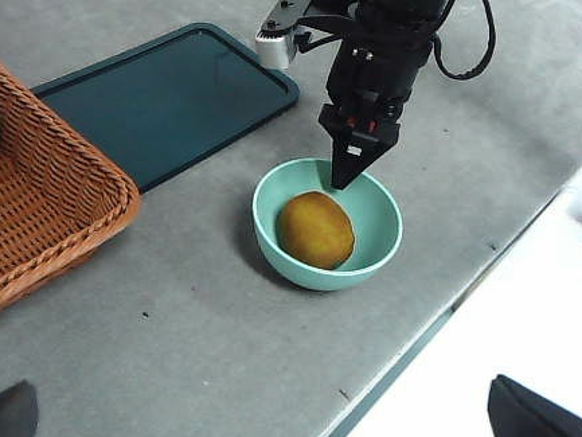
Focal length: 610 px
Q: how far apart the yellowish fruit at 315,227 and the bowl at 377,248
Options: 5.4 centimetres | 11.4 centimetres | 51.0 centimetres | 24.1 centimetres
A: 5.4 centimetres
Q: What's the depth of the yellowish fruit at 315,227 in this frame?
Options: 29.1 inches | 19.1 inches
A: 19.1 inches
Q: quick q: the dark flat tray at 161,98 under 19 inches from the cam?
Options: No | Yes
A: No
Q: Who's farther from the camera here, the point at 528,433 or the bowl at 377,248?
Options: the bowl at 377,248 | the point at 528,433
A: the bowl at 377,248
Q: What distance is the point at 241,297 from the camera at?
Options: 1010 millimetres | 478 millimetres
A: 478 millimetres
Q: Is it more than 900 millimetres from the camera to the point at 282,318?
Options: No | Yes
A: No
